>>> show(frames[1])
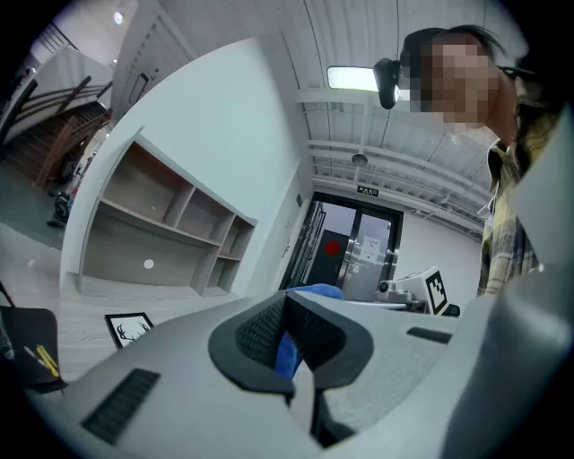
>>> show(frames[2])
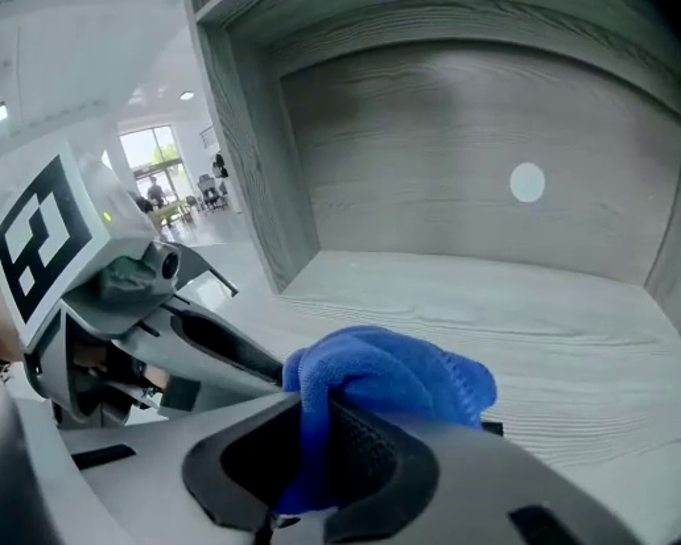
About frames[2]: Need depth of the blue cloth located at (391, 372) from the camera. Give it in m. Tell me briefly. I'd say 0.10 m.
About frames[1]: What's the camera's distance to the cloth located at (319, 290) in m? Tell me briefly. It's roughly 0.15 m from the lens.
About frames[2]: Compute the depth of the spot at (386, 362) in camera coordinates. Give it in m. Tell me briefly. Looks like 0.10 m.
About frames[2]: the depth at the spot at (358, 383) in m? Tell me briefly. It's roughly 0.09 m from the lens.
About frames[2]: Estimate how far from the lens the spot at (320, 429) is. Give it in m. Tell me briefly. 0.08 m, roughly.
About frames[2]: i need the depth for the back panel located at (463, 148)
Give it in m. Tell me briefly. About 0.20 m from the camera.
